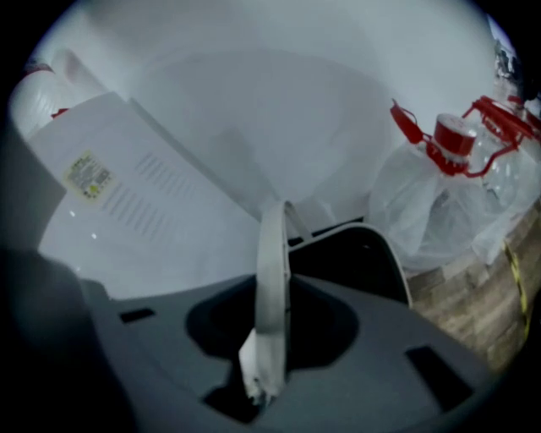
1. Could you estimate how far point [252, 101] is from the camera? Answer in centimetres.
Roughly 16.7 cm
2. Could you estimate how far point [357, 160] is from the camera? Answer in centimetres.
Roughly 24.3 cm
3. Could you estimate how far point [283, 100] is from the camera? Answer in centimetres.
Roughly 16.7 cm
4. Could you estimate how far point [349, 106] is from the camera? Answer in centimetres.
Roughly 16.2 cm
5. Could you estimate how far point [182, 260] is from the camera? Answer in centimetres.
Roughly 18.5 cm
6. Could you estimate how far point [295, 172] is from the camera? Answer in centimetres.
Roughly 28.3 cm
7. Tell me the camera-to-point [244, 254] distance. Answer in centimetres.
Roughly 31.4 cm
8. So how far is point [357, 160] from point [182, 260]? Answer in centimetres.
Roughly 40.2 cm
